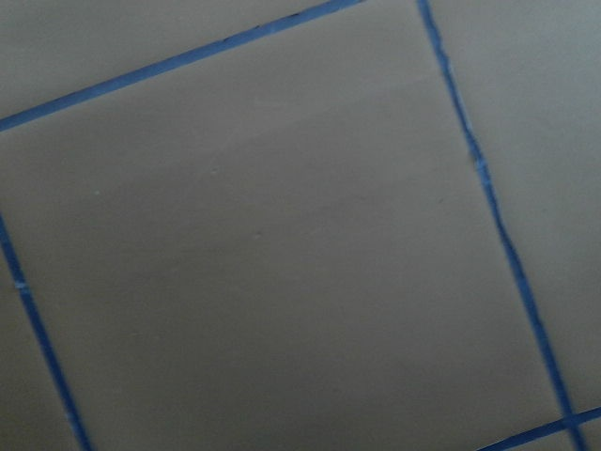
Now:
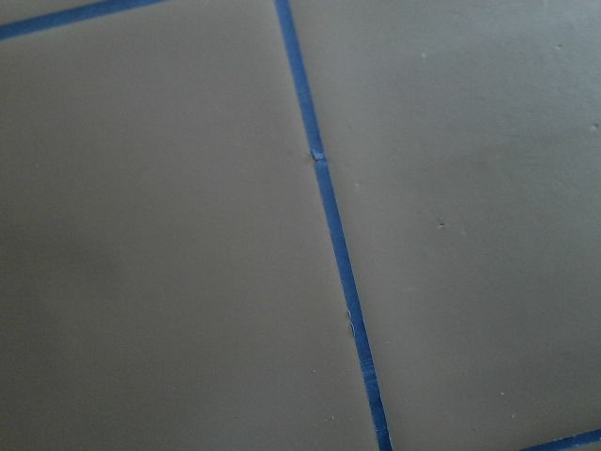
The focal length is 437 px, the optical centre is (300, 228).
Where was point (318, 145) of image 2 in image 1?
[20, 276]
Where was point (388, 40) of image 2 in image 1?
[67, 184]
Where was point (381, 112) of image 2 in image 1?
[69, 243]
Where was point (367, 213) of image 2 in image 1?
[69, 329]
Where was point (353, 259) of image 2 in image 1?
[63, 370]
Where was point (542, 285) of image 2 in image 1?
[232, 376]
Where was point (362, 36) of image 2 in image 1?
[44, 183]
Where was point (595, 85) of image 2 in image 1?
[252, 199]
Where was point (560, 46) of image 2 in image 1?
[215, 170]
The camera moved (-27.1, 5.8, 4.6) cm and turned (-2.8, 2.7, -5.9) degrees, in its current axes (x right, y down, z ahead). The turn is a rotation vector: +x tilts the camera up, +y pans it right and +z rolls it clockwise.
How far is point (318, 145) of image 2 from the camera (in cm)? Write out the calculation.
Same point in image 1: (20, 276)
Lens distortion: small
With the camera's turn undone = (20, 276) rotated by (2.8, -2.7, 5.9) degrees = (-12, 225)
Disparity in x = -12 − 318 = -330 px
Pixels from centre = -12 − 300 = -312 px
Depth = (focal length × move right − pixels from centre × move ahead) ÷ disparity = (437 × (-27.1) − (-312) × 4.6) ÷ (-330) = (-11842.7 − (-1435.2)) ÷ (-330) = -10407.5 ÷ (-330) = 31.5 cm
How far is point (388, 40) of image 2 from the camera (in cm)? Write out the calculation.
Same point in image 1: (67, 184)
Lens distortion: small
With the camera's turn undone = (67, 184) rotated by (2.8, -2.7, 5.9) degrees = (45, 135)
Disparity in x = 45 − 388 = -343 px
Pixels from centre = 45 − 300 = -255 px
Depth = (focal length × move right − pixels from centre × move ahead) ÷ disparity = (437 × (-27.1) − (-255) × 4.6) ÷ (-343) = (-11842.7 − (-1173)) ÷ (-343) = -10669.7 ÷ (-343) = 31.1 cm
